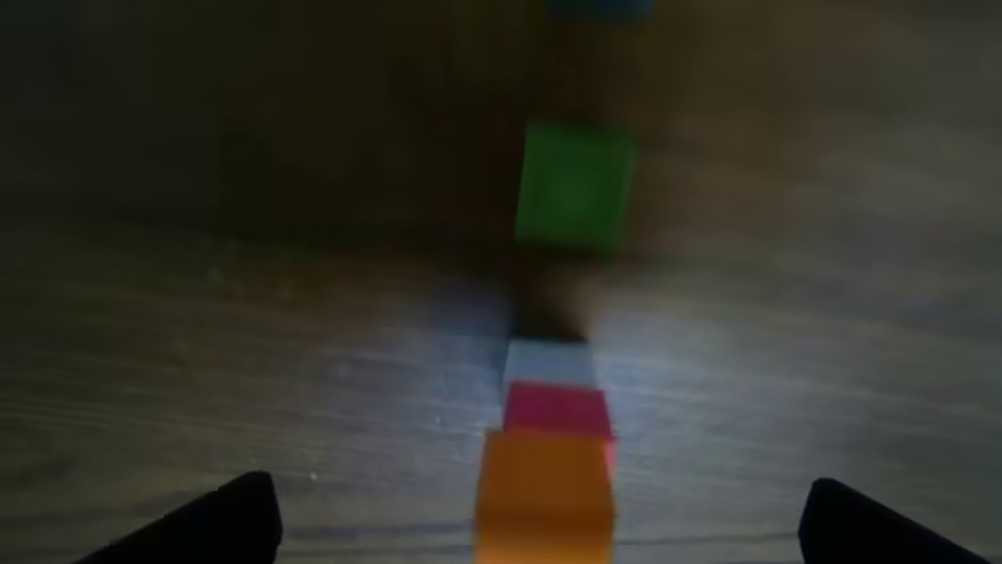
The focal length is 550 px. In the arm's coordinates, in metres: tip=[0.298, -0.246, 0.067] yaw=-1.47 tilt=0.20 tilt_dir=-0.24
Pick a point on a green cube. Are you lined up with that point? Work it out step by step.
Green cube: pixel (576, 184)
Going straight down, the gripper lands at: (534, 494)
Offset right in the picture ≈ 0.010 m
Offset up in the picture ≈ 0.053 m
Picture right, in the arm's axes = (cos(yaw), sin(yaw)) = (cos(-1.47), sin(-1.47)) = (0.101, -0.995)
Picture up, in the arm's axes = (-sin(yaw), cos(yaw)) = (0.995, 0.101)
Move = offset right × picture right + offset up × picture up = 0.010 × (0.101, -0.995) + 0.053 × (0.995, 0.101) = (0.054, -0.005) m
Goal = tip + move = (0.298, -0.246) + (0.054, -0.005) = (0.352, -0.251) m
Distance to move = √(0.054² + (-0.005)²) = 0.054 m
Lined up (within 0.02 m)? 0.054 ≥ 0.02, so no
